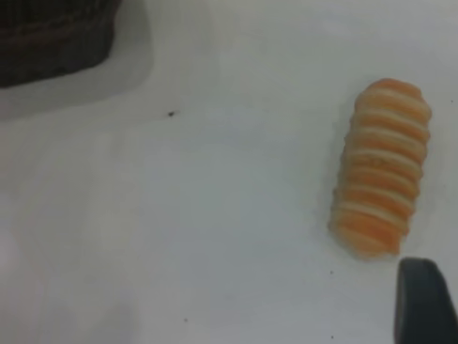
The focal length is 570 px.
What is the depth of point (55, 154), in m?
0.466
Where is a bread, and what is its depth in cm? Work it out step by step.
Location: (376, 194)
Edge pixels: (341, 160), (420, 176)
Span in pixels = sqrt((420 - 341)**2 + (176 - 160)**2) = 81 px
Actual span ~ 6.1 cm
Depth = focal length * actual span / span in pixels = 570 * 6.1 / 81 = 42.9 cm
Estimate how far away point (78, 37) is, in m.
0.453
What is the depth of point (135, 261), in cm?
42.9
